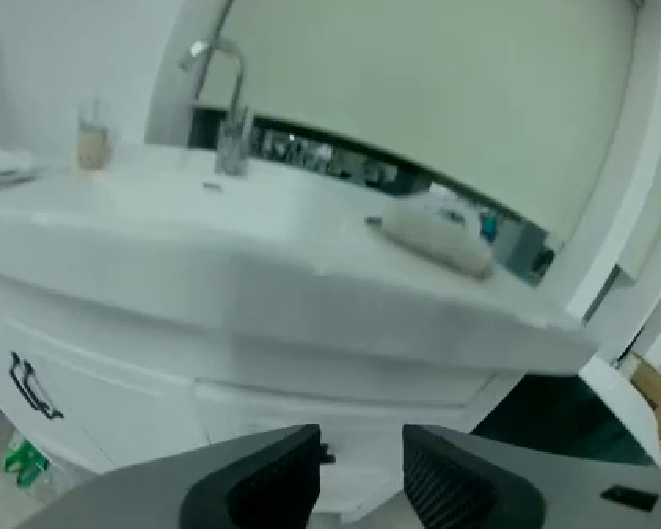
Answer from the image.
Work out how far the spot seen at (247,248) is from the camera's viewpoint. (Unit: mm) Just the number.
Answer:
113
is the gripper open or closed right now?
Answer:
the gripper is open, with a gap between its two fingers.
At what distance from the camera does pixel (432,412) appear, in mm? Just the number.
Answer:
203
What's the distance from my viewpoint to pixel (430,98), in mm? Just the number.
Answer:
638
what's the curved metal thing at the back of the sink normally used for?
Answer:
it's a faucet, used for running water into the sink.
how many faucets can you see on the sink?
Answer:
just one
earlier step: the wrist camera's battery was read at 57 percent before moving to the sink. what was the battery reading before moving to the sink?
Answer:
57 percent
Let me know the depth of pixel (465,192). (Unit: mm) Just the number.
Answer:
829
